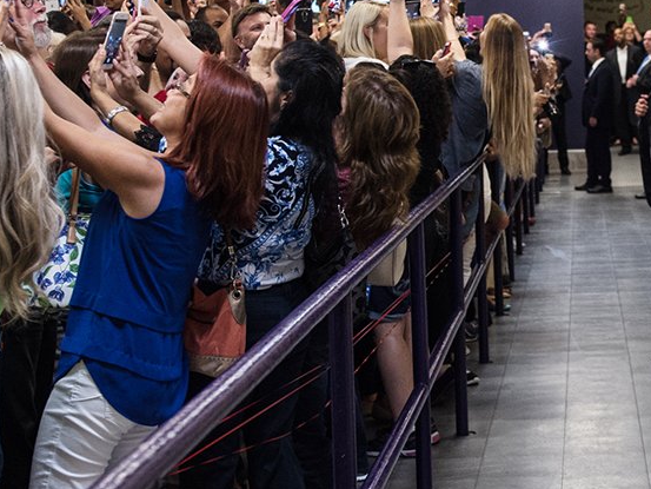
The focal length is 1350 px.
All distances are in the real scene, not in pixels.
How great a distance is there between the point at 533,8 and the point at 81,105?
15521 mm

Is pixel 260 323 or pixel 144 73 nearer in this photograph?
pixel 260 323

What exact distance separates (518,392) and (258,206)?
115 inches

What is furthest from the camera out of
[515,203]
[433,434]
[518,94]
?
[515,203]

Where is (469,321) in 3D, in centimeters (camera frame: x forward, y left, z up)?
(699, -75, -40)

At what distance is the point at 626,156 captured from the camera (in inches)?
735

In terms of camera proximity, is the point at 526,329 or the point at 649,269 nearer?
the point at 526,329

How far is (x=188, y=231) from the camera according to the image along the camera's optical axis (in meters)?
2.68

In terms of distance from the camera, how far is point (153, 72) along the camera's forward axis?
433 cm

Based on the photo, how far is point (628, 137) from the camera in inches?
731

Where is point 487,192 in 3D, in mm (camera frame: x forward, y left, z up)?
(6216, -751, 240)

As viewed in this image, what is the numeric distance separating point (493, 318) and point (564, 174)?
920cm

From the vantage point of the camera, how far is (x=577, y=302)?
25.2 feet

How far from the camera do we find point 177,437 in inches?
57.2

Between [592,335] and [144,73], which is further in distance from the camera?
[592,335]

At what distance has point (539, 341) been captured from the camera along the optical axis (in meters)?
6.68

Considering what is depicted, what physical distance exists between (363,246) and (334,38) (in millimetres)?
1945

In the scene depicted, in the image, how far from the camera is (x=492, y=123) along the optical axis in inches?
243

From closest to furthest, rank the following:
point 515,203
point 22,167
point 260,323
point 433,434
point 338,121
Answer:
point 22,167 → point 260,323 → point 338,121 → point 433,434 → point 515,203

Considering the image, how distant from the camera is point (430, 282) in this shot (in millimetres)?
5256

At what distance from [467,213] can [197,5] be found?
1917 mm

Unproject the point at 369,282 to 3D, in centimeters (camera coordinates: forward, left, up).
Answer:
(430, -14, -12)

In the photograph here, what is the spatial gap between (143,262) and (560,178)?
1362 cm
